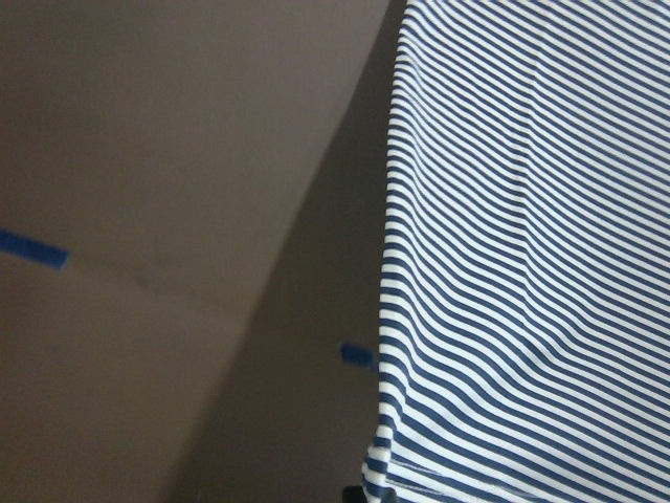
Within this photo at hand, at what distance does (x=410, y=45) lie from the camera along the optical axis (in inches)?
10.33

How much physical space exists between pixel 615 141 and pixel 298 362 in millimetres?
269

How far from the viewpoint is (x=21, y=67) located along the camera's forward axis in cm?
23.5

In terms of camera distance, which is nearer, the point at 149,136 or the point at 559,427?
the point at 149,136

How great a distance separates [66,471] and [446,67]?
1.023ft

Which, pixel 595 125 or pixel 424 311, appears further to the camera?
pixel 595 125

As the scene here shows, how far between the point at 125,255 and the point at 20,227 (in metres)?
0.050

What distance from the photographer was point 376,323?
254mm

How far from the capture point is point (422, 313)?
0.836 ft

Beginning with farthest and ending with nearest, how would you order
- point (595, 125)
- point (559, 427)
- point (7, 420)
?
point (595, 125) → point (559, 427) → point (7, 420)

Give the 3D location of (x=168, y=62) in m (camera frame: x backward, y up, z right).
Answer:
(-0.245, 0.096, -0.084)

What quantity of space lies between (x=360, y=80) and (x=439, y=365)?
6.06 inches

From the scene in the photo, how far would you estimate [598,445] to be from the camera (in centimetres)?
26.8

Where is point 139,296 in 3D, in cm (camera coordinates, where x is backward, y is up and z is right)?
(-23.9, -2.0, -9.6)

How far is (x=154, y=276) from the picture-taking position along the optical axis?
9.45 inches

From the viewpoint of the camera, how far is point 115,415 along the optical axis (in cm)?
23.5

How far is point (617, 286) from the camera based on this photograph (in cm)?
30.7

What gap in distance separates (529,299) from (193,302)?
0.618 feet

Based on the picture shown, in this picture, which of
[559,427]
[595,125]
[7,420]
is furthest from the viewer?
[595,125]

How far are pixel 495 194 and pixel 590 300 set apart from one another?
0.088 meters

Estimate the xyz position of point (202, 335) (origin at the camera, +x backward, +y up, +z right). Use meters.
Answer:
(-0.242, -0.040, -0.066)

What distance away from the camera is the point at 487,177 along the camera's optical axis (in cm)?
30.5

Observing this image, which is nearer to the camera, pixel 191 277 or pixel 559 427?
pixel 191 277
